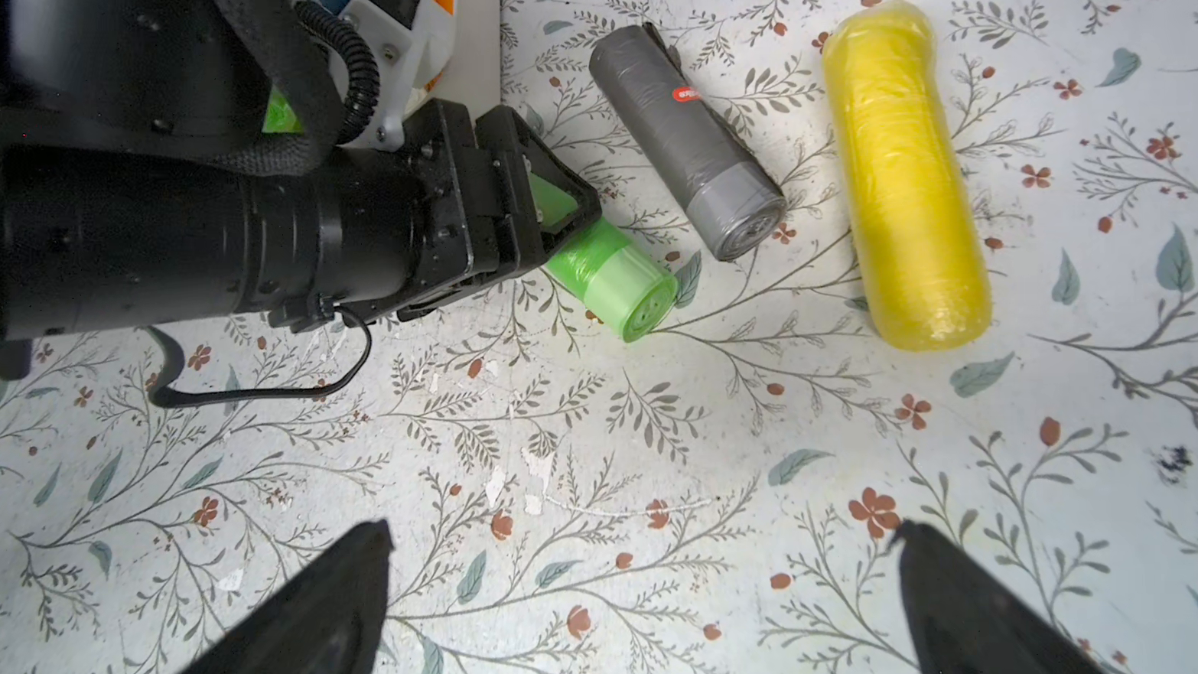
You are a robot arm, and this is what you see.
### Can you estimate how long the larger yellow roll at pixel (906, 183) is (millimeters)?
approximately 165 mm

### If I drew a straight line from the grey roll at pixel (683, 144) to the larger yellow roll at pixel (906, 183), how long would it be (millimeters)?
approximately 111 mm

### Work out how far the grey roll at pixel (683, 144) is from the camera's viewpoint. [millimeters]
approximately 278 mm

### Could you estimate how far the storage box is from the camera (millimeters)?
approximately 336 mm

### Estimate, in the real 3D scene, the distance from the storage box at pixel (476, 10) to the floral bench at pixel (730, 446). [millimeters]
approximately 293 mm

